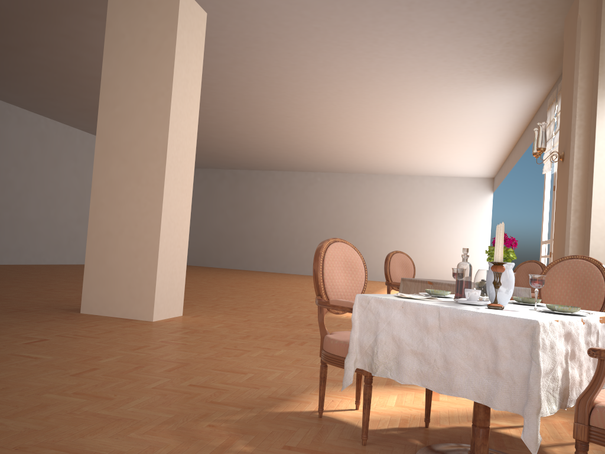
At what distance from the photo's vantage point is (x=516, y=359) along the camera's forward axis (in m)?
1.68

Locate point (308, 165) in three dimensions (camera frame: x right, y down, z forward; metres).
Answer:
(0.22, -2.45, 18.82)

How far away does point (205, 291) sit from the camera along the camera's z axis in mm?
9739

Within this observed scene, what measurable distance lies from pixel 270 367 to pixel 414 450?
162 centimetres

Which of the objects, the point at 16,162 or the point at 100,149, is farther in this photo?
the point at 16,162

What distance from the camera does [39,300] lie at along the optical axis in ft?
21.8

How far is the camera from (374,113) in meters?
11.5

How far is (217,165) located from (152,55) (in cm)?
1492

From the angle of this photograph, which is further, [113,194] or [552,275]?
[113,194]

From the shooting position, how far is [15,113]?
1320 centimetres

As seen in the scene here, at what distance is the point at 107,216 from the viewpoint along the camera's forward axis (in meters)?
5.72

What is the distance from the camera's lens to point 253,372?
3.57 meters

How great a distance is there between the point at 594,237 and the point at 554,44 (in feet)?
13.1

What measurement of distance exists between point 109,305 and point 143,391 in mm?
2996

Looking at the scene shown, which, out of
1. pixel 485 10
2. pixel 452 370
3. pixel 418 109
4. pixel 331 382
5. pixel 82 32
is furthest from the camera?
pixel 418 109

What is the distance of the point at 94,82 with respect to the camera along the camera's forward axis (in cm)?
1071

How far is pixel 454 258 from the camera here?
18848mm

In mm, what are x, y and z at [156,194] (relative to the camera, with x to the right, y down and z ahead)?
(-1553, -411, 5586)

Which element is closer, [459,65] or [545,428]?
[545,428]

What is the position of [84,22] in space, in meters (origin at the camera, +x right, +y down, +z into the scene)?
(-3.23, -3.12, 7.75)

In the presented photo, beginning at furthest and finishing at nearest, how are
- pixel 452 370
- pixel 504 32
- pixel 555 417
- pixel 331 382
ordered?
pixel 504 32
pixel 331 382
pixel 555 417
pixel 452 370

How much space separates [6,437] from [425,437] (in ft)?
6.01

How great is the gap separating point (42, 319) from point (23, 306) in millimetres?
1016
